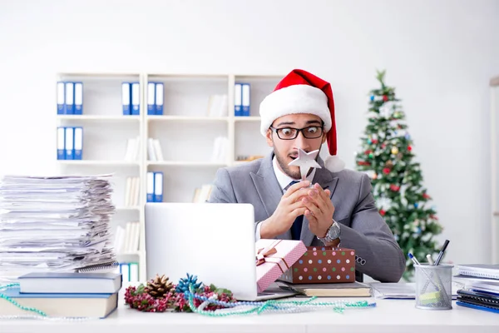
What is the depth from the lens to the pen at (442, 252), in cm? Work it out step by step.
Edges: (448, 239), (436, 265)
Real span across the line of sight: about 6.4 cm
Span in the image = sqrt((448 - 436)^2 + (265 - 239)^2) = 29 px
Focal length: about 620 px
Distance = focal length * real span / span in the image = 620 * 6.4 / 29 = 136.8 cm
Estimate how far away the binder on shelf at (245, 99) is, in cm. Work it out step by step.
Edges: (246, 83), (246, 116)
Real span across the line of sight: about 27.1 cm
Span in the image = 116 - 83 = 33 px
Distance = focal length * real span / span in the image = 620 * 27.1 / 33 = 509.2 cm
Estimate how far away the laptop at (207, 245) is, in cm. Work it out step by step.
Edges: (145, 249), (256, 249)
Real span across the line of sight: about 24.8 cm
Span in the image = 256 - 145 = 111 px
Distance = focal length * real span / span in the image = 620 * 24.8 / 111 = 138.5 cm
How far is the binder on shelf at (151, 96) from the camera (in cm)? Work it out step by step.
Edges: (151, 82), (151, 115)
Real span across the line of sight: about 26.6 cm
Span in the image = 115 - 82 = 33 px
Distance = focal length * real span / span in the image = 620 * 26.6 / 33 = 499.8 cm
